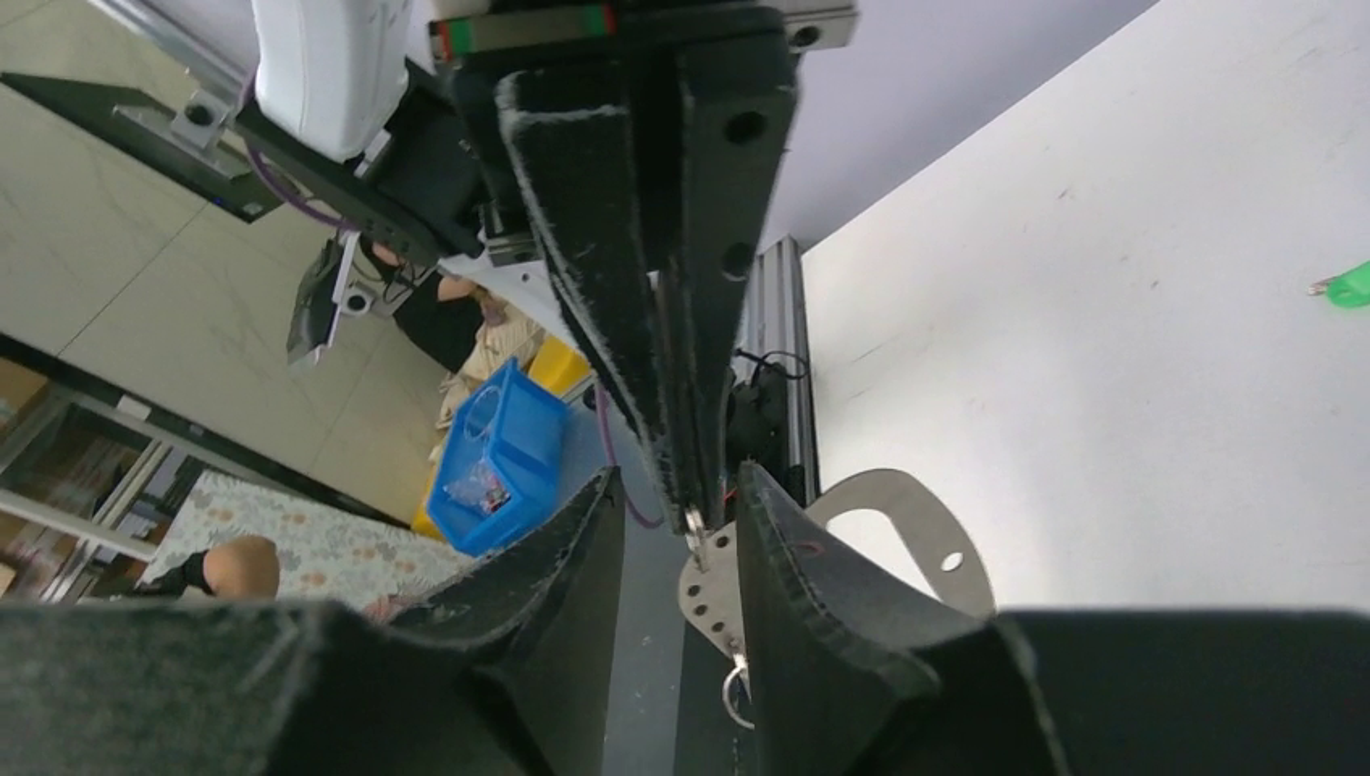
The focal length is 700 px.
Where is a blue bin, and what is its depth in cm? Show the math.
Position in the image: (506, 432)
Edge pixels: (438, 528), (563, 402)
Size in the image = sqrt((563 - 438)^2 + (528 - 402)^2) = 177 px
Actual size ≈ 24.7 cm
Depth = focal length * actual size / size in the image = 700 * 24.7 / 177 = 97.7 cm
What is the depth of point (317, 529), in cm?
239.7
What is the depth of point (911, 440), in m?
0.530
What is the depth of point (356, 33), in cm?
29.1
